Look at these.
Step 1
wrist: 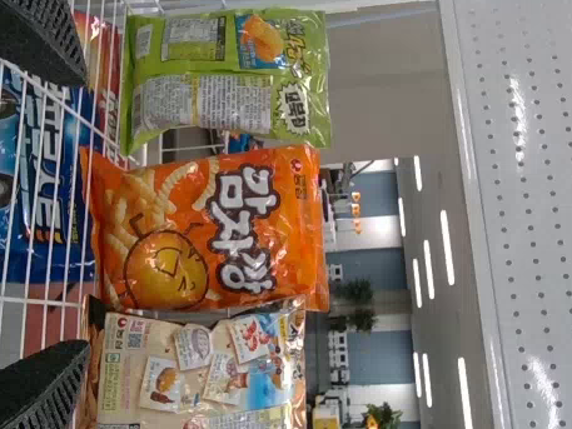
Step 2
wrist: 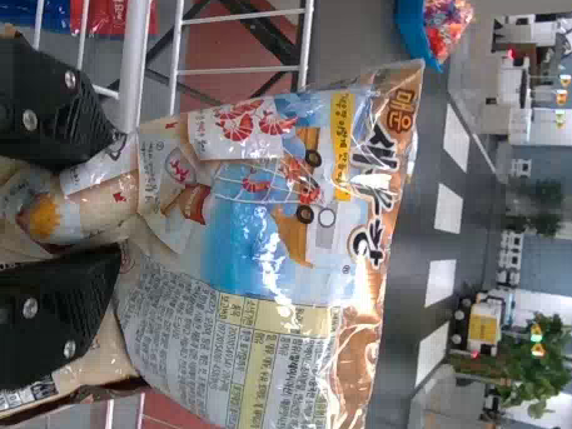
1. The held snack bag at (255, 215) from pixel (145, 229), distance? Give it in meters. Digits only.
0.042
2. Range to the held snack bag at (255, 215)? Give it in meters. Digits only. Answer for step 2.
0.154
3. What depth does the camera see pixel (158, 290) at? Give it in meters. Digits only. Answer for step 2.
0.165
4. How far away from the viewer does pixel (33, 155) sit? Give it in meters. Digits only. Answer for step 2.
0.143
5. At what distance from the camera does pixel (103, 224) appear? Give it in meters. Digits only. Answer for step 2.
0.165
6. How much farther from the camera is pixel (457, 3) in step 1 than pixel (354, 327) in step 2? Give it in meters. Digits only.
0.374
